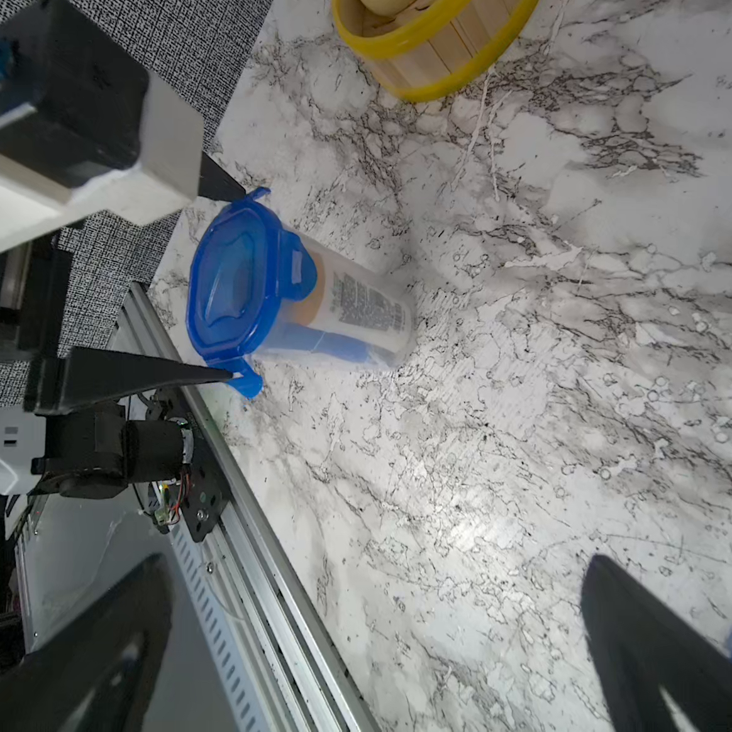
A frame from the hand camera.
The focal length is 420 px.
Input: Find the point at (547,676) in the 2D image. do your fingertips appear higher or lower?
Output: Higher
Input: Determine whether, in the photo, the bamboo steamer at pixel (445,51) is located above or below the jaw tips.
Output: Above
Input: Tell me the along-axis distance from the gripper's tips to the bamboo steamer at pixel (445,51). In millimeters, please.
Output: About 303 mm
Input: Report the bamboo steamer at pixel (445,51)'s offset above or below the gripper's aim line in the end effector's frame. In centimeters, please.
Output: 12.8 cm up
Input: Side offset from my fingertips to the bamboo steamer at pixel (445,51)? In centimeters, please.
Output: 4.5 cm right
